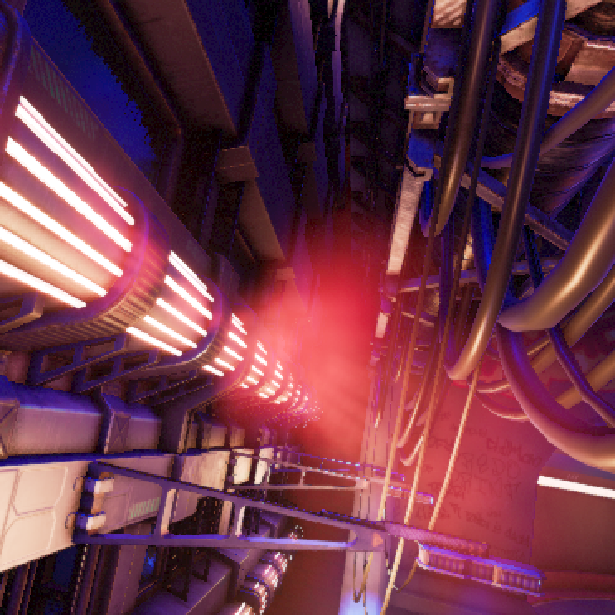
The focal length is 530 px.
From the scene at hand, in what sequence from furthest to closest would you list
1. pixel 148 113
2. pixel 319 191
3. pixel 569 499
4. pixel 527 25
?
pixel 569 499 > pixel 319 191 > pixel 148 113 > pixel 527 25

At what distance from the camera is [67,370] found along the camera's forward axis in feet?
12.1

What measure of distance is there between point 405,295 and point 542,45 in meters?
6.99

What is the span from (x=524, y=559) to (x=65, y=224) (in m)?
19.0

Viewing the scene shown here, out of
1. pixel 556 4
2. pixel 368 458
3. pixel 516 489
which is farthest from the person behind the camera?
pixel 516 489

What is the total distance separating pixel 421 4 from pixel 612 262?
22.0 feet

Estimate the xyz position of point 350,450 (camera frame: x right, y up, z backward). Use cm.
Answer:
(149, -551, -2074)

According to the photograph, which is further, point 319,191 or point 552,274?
point 319,191

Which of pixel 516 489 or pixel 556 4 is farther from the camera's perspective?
pixel 516 489

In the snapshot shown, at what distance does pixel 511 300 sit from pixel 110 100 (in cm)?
392

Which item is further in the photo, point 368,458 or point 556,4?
point 368,458

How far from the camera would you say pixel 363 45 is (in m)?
9.90

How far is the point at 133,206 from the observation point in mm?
3093

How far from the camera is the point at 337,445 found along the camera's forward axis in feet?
68.3

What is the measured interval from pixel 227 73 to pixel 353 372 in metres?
16.4

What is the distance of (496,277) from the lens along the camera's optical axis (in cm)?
315

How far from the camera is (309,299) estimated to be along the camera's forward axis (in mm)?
16585

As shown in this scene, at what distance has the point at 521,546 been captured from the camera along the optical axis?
698 inches

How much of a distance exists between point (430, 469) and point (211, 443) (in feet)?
38.7

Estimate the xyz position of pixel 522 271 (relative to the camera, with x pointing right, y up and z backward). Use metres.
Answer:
(2.43, 0.41, -6.69)

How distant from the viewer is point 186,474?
6.05 metres

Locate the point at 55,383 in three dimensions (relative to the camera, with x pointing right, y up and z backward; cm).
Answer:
(-209, -63, -409)

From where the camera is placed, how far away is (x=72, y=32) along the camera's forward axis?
418 cm
